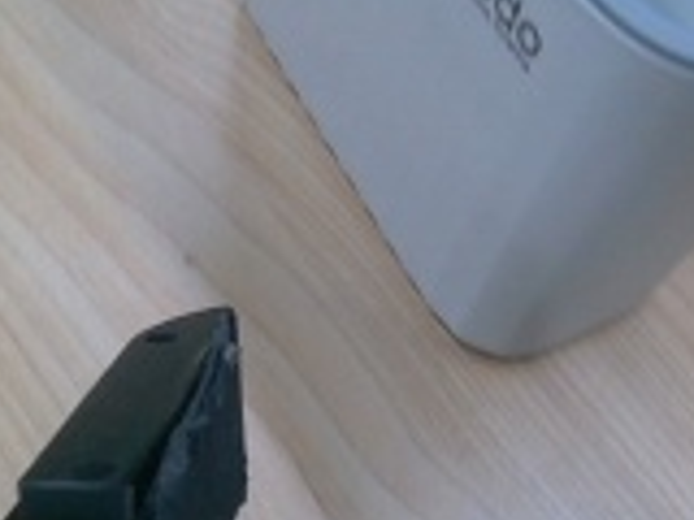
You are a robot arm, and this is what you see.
What is the distance between the spot at (x=600, y=49) and the spot at (x=153, y=296), measured point to point? Use inches. Digits only.
Answer: 4.9
What is the distance between the spot at (x=418, y=231) and the grey organiser at (x=592, y=67), measured point to point? Use inches. Digits only.
Answer: 3.3
What is the distance between the spot at (x=327, y=309) and the spot at (x=197, y=197), measured point to point? Use inches. Digits only.
Answer: 1.7
